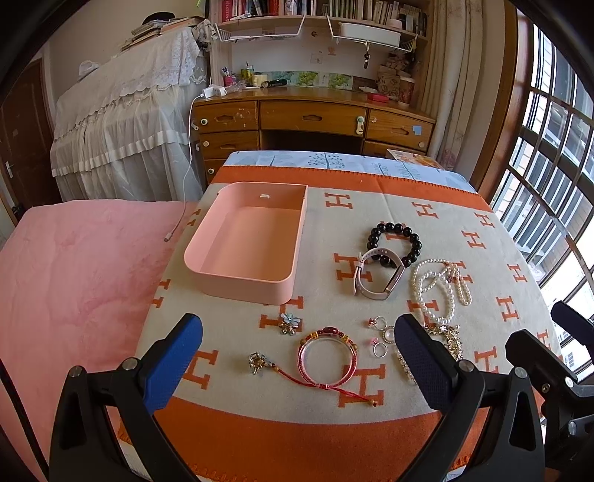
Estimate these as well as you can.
If I'm looking through this camera, how far away is the point at (187,188)? around 1.176 m
Is the camera closer to the point at (266,104) than to the point at (305,135)? Answer yes or no. yes
At what distance from the camera does the point at (294,296) appear? around 0.261 m
